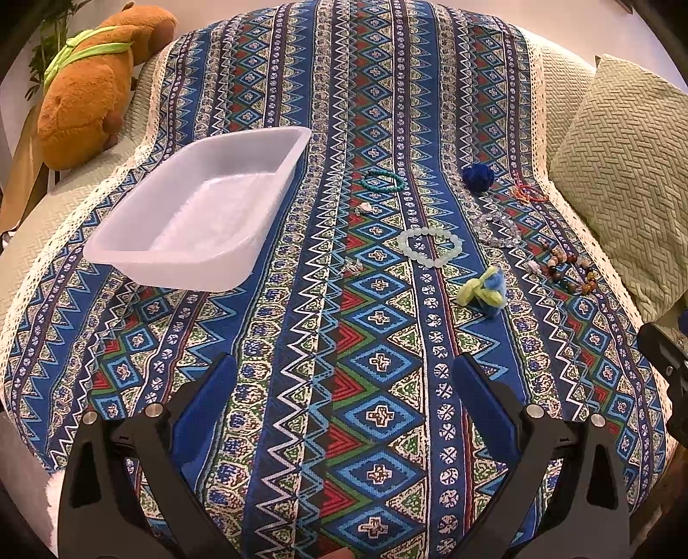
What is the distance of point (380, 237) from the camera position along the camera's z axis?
0.852 feet

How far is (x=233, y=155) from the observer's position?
0.351 m

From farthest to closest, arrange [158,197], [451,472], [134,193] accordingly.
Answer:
[158,197] > [134,193] > [451,472]

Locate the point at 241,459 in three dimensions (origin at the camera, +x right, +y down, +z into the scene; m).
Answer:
(-0.061, 0.105, 0.122)

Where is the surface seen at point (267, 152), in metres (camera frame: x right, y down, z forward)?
(-0.112, -0.189, 0.348)

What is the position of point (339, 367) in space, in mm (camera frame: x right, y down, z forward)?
(-3, 56, 167)

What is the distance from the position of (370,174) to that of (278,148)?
0.456 feet

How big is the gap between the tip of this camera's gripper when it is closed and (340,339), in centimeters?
5.1

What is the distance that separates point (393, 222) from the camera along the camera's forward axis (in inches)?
10.82

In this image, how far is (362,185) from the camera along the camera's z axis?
1.082 ft

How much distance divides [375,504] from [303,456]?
0.162 ft

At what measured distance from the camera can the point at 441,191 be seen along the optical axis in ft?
1.053

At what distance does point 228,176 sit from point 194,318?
269 mm

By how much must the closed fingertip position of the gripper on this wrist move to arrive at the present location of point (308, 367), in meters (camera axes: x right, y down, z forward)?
(-0.023, 0.022, 0.036)

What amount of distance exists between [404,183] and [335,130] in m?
0.144

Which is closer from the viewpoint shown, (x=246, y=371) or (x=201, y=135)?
(x=246, y=371)

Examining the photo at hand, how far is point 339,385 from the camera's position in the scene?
0.517 ft

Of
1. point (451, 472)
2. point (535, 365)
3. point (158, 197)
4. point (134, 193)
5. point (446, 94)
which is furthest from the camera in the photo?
point (446, 94)

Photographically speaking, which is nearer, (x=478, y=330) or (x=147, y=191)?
(x=478, y=330)

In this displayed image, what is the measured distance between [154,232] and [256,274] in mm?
169

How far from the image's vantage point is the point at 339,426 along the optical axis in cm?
13.9

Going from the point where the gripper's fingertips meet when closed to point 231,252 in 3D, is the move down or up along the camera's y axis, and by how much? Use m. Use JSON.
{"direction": "up", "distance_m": 0.053}

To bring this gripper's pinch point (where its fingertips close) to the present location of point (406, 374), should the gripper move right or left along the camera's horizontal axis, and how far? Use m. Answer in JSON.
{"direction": "right", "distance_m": 0.041}

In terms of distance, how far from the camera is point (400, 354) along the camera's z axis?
17.1 cm

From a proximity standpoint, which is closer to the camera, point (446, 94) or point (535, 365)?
point (535, 365)

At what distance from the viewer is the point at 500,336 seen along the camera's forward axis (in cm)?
17.4

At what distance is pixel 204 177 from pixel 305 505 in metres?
0.430
